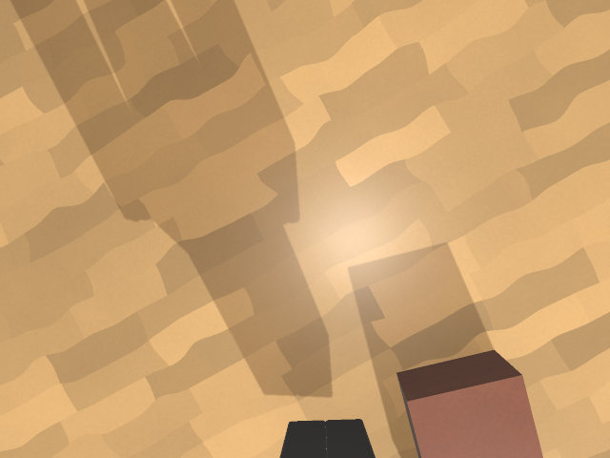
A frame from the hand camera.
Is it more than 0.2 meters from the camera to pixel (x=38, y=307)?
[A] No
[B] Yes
[A] No
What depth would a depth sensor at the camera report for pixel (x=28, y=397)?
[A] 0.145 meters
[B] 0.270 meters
[A] 0.145 meters
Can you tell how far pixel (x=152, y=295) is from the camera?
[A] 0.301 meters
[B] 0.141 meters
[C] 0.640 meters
[B] 0.141 meters
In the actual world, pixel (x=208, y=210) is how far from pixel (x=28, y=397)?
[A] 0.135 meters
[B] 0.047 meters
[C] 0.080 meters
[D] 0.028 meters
[C] 0.080 meters
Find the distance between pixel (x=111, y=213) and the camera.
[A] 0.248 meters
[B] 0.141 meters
[B] 0.141 meters
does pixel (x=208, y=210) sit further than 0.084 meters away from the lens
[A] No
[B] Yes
[B] Yes
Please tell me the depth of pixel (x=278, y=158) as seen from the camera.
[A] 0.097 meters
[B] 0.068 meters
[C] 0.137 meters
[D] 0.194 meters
[C] 0.137 meters
